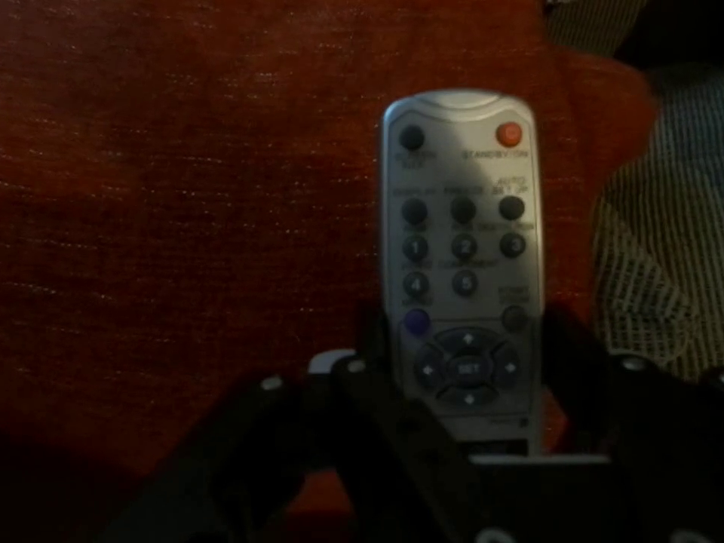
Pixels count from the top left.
The true width of the grey remote is 0.05 m.
Tip to tip, the grey remote measures about 0.10 m.
Along the camera's viewing axis, the fleece is 0.28 m out.
The camera depth at the grey remote is 0.16 m.
